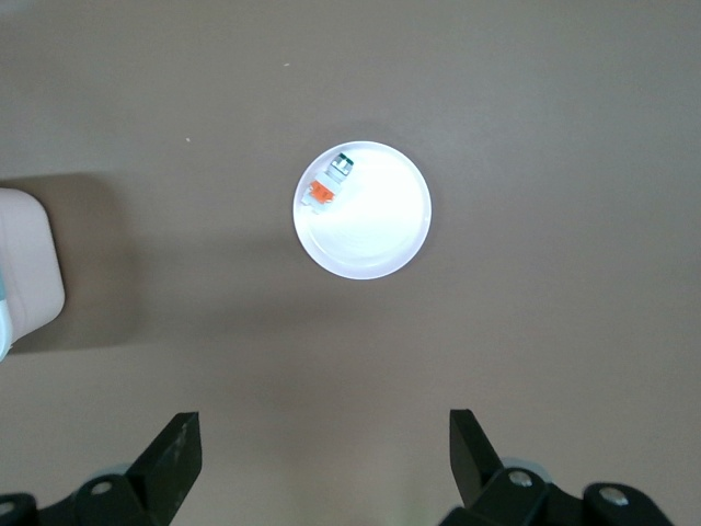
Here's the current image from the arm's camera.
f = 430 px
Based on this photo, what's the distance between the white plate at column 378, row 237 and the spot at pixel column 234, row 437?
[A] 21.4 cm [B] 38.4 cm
[B]
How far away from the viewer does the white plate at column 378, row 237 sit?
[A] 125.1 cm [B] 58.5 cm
[B]
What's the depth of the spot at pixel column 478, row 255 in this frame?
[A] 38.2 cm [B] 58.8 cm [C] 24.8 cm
[B]
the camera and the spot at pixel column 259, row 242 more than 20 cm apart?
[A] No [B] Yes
[B]
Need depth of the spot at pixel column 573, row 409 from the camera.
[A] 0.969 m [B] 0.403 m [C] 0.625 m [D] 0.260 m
[C]
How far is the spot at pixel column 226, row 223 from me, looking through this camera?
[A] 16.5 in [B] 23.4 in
[B]
